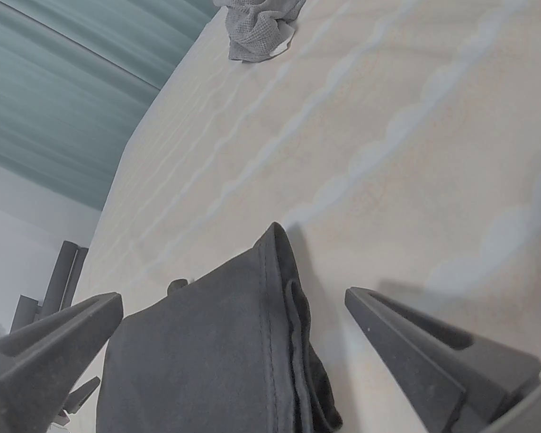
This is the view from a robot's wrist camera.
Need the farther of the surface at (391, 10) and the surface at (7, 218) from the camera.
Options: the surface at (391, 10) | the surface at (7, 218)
the surface at (7, 218)
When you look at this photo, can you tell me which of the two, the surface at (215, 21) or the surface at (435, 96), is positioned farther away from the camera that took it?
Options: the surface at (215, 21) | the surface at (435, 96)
the surface at (215, 21)
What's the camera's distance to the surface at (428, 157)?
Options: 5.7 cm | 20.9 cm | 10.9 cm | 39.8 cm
10.9 cm
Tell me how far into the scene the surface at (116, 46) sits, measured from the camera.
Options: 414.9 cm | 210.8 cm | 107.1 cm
107.1 cm
